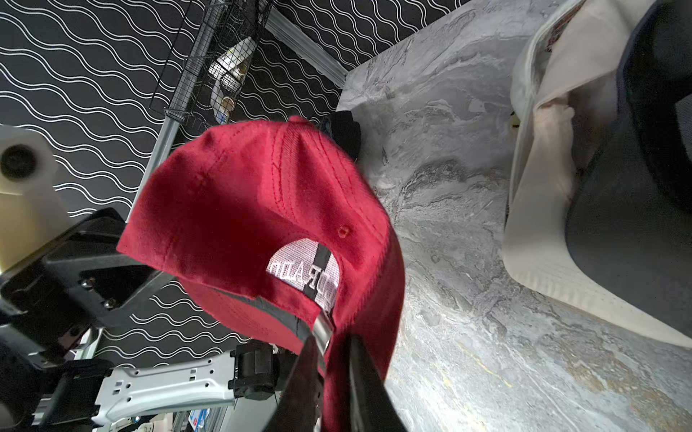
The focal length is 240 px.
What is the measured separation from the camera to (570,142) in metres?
0.187

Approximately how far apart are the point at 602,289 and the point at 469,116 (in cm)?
27.3

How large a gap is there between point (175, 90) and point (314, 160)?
62.8 cm

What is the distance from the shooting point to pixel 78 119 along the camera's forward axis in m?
0.511

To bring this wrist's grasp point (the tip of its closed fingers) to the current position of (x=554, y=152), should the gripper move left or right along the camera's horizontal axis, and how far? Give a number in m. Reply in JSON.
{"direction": "right", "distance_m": 0.169}

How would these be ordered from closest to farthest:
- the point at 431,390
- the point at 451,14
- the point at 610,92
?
the point at 610,92
the point at 431,390
the point at 451,14

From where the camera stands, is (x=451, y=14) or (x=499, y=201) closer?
(x=499, y=201)

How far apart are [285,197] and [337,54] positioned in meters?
0.773

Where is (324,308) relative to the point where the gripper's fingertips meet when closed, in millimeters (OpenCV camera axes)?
(-8, 13, 75)

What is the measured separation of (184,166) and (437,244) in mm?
337

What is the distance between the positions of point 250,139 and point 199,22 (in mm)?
675

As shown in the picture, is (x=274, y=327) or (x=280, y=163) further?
(x=274, y=327)

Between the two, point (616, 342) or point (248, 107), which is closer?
point (616, 342)

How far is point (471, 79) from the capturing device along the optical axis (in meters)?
0.404

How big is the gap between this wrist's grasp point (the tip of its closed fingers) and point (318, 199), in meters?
0.075

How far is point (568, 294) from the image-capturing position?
0.222 m

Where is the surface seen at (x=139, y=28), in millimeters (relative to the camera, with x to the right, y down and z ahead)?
(-448, -391, 551)

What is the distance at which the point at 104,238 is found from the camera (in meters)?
0.177

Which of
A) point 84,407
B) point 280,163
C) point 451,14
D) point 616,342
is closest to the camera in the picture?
point 280,163

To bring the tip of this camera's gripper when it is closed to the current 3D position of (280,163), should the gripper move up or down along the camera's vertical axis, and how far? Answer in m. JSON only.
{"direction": "up", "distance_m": 0.077}

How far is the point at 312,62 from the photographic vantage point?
2.599 feet

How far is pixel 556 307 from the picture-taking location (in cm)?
24.5

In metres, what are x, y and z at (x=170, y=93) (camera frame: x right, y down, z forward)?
(-0.403, -0.269, 0.591)

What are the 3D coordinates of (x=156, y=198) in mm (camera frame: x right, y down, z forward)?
(-110, -8, 150)

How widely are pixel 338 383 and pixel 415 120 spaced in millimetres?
486

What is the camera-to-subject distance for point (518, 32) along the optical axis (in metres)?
0.363

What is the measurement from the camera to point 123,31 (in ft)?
1.759
